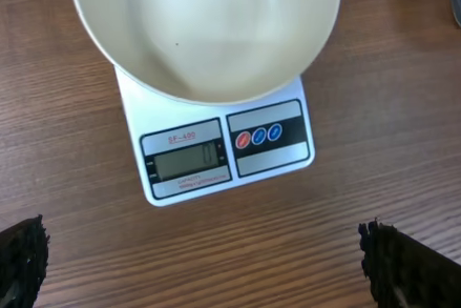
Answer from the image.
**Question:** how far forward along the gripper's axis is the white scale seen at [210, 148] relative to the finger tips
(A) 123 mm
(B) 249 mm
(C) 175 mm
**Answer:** C

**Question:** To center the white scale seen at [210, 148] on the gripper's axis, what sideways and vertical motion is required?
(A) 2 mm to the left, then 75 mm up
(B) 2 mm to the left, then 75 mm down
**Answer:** B

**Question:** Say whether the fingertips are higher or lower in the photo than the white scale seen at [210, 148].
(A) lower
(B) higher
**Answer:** A

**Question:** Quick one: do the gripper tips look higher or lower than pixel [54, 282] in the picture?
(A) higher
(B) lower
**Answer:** A

